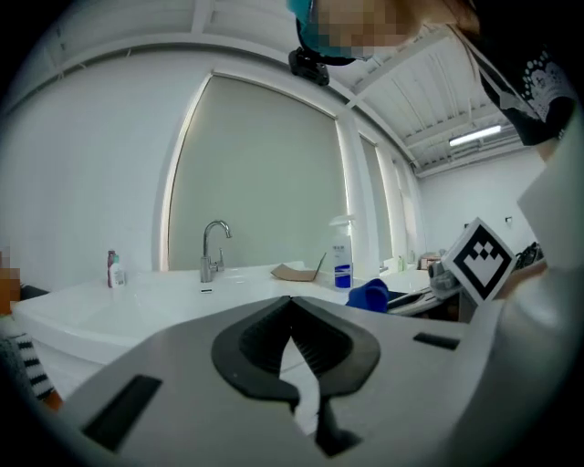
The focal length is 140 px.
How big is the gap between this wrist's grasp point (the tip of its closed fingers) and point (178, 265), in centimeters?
88.8

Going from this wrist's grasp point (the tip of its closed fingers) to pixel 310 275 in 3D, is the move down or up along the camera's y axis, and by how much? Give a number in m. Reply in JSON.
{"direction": "down", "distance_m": 0.155}

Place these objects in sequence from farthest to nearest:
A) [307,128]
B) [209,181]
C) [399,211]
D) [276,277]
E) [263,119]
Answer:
[399,211] > [307,128] > [263,119] > [209,181] > [276,277]

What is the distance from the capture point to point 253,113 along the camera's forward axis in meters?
0.96

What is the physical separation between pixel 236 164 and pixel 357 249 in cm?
140.0

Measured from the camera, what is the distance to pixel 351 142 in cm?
145.5

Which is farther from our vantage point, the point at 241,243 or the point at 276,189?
the point at 276,189

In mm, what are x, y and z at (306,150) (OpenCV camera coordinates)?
(152, -751, 1188)

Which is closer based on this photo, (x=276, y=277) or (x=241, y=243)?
(x=276, y=277)

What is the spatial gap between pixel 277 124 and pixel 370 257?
157.2cm

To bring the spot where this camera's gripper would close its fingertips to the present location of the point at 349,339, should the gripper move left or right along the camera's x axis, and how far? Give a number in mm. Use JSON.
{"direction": "right", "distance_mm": 19}

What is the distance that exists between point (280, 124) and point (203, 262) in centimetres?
128.0

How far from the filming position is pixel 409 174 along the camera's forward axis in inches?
91.80

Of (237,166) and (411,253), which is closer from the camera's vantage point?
(237,166)

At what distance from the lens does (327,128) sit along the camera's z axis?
1.38 meters

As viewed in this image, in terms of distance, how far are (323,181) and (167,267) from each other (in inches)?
53.40

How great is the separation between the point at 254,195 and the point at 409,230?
2705 mm

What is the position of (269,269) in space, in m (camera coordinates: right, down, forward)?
(-0.104, 0.201, 0.677)

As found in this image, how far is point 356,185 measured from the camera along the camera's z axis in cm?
144.1

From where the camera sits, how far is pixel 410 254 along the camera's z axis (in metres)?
2.02

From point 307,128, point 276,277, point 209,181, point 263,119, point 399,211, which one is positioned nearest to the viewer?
point 276,277

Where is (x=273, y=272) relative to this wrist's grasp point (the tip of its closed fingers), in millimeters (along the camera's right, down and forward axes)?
(-89, 151, 531)

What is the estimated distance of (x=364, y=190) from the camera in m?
1.35

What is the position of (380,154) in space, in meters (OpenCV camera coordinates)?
(1.558, -1.298, 1.922)

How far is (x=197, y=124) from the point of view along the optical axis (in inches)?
29.12

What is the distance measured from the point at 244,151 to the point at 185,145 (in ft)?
1.34

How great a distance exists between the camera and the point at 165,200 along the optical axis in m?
0.57
